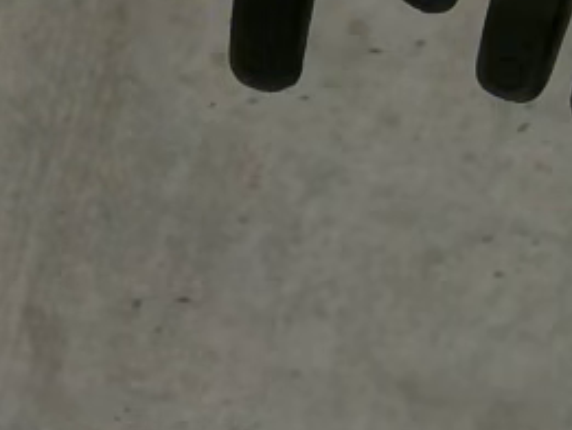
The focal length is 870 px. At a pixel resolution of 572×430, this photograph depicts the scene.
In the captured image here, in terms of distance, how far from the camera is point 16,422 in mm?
701

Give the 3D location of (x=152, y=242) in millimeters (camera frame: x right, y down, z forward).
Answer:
(-105, 22, 681)

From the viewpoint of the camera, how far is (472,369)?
652 millimetres

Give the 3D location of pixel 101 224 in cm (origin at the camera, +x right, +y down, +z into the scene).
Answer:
(-14.6, 0.9, 68.6)

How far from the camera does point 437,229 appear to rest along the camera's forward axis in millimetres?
652

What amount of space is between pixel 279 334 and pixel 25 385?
0.217m

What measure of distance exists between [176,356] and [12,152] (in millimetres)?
209

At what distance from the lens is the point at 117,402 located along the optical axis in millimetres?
689

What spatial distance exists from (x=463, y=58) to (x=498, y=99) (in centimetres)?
3.9

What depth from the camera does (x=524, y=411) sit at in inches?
25.50

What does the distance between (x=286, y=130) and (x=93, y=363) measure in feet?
0.794

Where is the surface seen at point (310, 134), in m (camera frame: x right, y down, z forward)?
(0.018, -0.059, 0.662)

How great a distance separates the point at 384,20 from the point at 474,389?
0.283 m

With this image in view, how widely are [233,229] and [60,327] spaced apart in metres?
0.165

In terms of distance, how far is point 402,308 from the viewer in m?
0.657

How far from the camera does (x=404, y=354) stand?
658mm

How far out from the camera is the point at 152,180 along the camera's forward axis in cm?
67.9

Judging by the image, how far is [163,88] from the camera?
2.216 feet
